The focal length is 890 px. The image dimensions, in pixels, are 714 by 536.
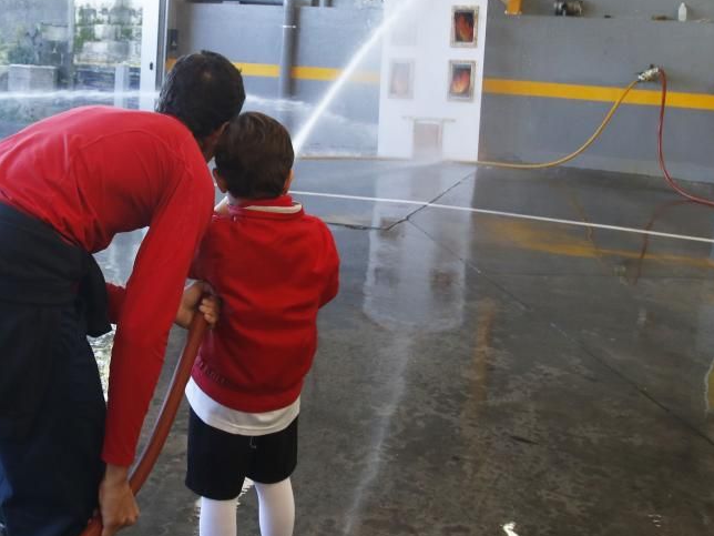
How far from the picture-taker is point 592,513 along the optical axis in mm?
2969

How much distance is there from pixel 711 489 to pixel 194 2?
11125 mm

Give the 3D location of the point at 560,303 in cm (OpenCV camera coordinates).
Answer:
(119, 21, 534)

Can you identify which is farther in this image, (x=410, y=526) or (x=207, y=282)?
(x=410, y=526)

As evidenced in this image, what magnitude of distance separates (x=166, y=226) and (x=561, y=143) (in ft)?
35.0

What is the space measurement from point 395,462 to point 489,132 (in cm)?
927

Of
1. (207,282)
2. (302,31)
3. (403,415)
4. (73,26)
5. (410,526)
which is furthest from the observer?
(302,31)

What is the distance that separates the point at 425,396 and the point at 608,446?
0.74 m

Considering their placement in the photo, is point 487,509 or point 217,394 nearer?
point 217,394

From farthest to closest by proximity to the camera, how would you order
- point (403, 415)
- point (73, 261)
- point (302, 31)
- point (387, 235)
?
1. point (302, 31)
2. point (387, 235)
3. point (403, 415)
4. point (73, 261)

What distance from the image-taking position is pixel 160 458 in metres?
3.04

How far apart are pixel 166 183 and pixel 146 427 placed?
1791mm

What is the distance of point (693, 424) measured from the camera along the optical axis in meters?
3.74

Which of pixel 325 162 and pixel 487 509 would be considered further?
pixel 325 162

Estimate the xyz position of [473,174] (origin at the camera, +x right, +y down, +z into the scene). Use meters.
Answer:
(1.38, -1.11, 10.71)

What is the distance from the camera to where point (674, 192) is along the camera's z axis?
33.8 ft

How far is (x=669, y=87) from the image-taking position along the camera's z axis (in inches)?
448

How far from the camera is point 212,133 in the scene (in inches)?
78.3

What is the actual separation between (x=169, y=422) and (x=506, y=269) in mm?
4348

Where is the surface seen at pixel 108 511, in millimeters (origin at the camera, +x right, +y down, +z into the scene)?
(-534, 522, 1892)

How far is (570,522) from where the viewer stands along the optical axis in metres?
2.90

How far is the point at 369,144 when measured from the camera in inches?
467

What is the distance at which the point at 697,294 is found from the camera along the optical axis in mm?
5796
